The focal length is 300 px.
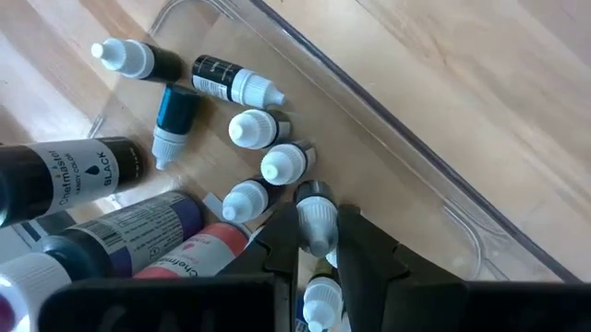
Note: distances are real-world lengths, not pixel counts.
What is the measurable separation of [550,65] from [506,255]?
0.091 metres

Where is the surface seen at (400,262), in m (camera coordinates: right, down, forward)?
(0.023, 0.021, 0.066)

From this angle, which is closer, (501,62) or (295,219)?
(295,219)

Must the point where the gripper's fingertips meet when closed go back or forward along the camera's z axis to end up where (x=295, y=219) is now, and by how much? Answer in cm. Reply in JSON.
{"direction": "back", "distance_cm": 1.8}

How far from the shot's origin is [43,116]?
8.15 inches

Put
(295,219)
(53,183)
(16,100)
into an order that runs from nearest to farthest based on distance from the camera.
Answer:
(295,219)
(53,183)
(16,100)

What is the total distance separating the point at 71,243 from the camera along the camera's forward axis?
11.2 cm

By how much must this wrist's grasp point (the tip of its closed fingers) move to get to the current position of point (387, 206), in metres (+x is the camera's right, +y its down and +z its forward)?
(0.037, 0.001, 0.048)

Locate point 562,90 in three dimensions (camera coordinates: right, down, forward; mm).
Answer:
(117, -34, 131)

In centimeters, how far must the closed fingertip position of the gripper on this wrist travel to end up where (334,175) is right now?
5.6

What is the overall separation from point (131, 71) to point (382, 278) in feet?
0.461

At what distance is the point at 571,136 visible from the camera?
13.3 centimetres

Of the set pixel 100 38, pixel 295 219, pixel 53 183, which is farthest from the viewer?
pixel 100 38

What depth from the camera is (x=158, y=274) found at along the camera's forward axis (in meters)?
0.119

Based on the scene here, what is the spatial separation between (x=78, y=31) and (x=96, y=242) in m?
0.150

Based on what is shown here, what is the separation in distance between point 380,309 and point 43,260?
11.3 centimetres

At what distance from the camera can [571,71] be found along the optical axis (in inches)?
5.07

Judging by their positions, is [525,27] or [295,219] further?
[525,27]

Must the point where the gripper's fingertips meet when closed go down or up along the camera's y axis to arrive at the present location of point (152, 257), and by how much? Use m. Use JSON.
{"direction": "down", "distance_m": 0.021}

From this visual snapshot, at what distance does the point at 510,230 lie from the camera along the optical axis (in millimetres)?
145

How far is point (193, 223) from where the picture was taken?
168 mm

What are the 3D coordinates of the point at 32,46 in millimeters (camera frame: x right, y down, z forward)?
(-179, -82, 200)

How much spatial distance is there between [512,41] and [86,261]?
0.652 feet

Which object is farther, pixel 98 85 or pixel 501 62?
pixel 98 85

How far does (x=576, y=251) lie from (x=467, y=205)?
5.2 cm

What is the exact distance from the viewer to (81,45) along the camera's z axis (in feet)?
0.623

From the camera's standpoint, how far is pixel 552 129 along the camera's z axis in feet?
0.439
